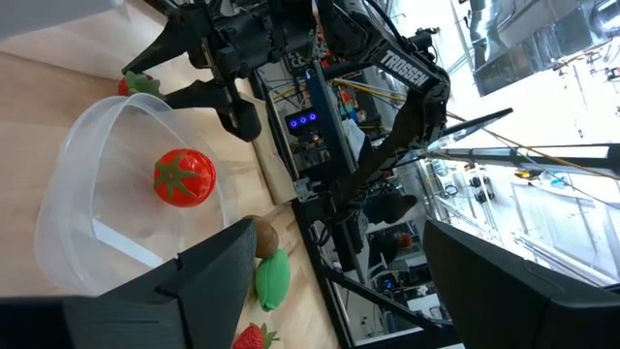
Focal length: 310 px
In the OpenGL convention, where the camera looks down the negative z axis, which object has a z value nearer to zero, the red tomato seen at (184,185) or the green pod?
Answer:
the red tomato
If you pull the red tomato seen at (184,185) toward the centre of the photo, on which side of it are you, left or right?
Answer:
right
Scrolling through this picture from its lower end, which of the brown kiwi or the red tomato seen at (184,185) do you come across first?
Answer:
the brown kiwi
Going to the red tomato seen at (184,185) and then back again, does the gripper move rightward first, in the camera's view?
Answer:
no
